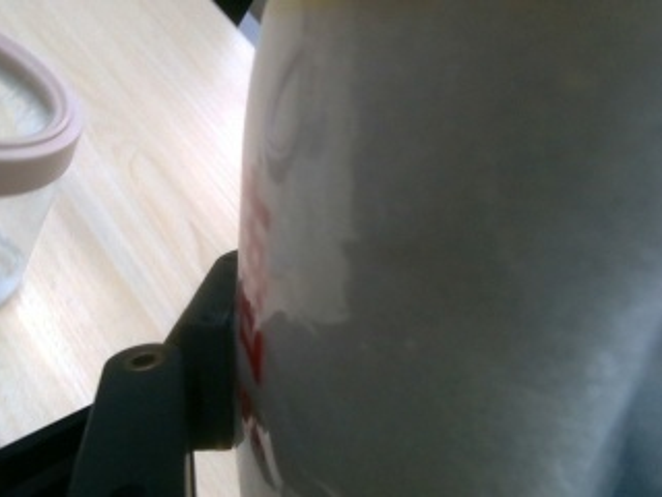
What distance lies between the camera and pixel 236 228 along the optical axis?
0.33m

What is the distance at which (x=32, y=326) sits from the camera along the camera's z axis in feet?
0.63

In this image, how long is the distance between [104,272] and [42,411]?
7.9cm

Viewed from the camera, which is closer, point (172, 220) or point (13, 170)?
point (13, 170)

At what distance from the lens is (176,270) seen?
10.48 inches

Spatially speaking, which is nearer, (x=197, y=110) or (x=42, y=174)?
(x=42, y=174)

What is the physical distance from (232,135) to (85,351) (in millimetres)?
265

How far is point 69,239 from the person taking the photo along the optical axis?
0.23 metres

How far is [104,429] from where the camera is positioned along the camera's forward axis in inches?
2.27

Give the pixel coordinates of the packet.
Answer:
(462,259)

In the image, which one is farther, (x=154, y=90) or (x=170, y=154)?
(x=154, y=90)

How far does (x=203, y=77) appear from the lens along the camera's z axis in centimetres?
46.1

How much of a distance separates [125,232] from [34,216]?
0.260 ft

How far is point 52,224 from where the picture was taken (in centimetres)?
23.3

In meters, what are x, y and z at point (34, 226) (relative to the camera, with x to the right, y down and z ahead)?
(-0.127, -0.009, 0.189)

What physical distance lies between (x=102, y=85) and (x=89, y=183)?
118 mm

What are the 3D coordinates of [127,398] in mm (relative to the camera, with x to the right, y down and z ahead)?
(-29, 21, 63)

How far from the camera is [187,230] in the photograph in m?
0.29
